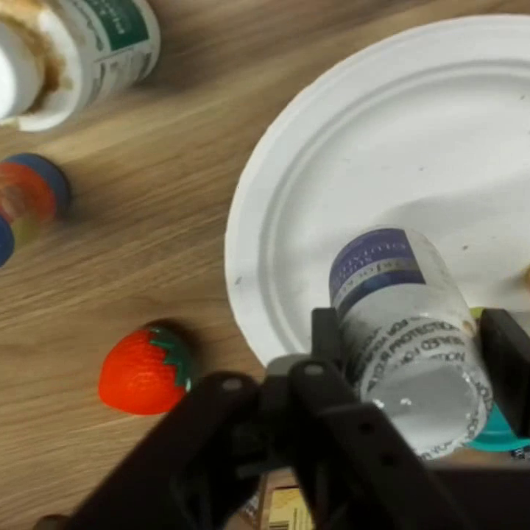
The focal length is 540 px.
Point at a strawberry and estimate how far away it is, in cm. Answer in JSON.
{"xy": [142, 371], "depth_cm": 26.4}
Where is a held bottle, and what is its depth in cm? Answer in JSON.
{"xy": [410, 334], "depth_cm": 14.5}
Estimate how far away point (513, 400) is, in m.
0.14
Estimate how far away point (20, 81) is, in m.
0.14
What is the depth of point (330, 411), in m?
0.10
